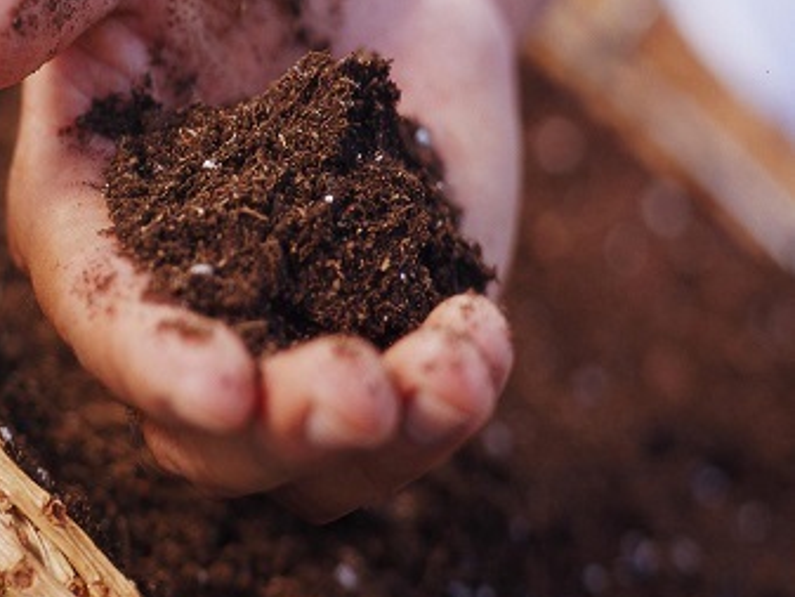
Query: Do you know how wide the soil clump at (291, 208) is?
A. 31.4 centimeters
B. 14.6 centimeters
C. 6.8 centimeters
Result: C. 6.8 centimeters
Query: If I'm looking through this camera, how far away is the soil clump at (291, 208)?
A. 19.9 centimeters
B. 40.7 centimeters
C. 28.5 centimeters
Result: B. 40.7 centimeters
